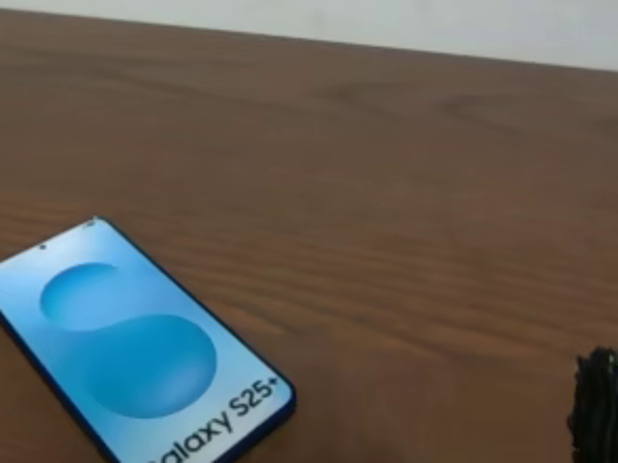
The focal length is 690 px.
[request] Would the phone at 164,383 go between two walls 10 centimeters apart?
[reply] Yes
